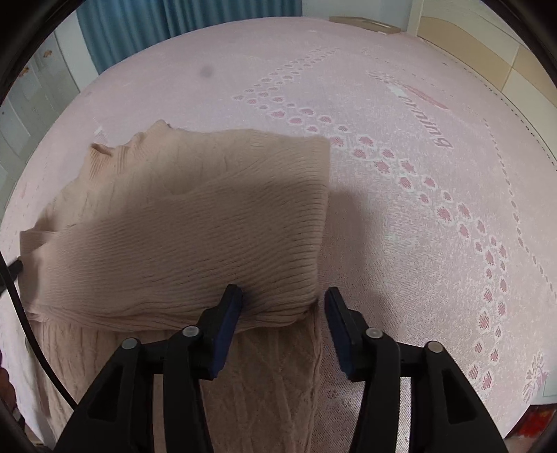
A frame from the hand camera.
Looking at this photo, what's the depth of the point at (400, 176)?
The point at (400, 176) sits about 17.3 centimetres away.
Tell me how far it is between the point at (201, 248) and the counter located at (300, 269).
I can't tell, because I don't see any counter.
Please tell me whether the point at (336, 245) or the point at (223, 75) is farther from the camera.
The point at (223, 75), by depth.
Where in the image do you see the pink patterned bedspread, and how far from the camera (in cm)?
(417, 174), 17.5 centimetres
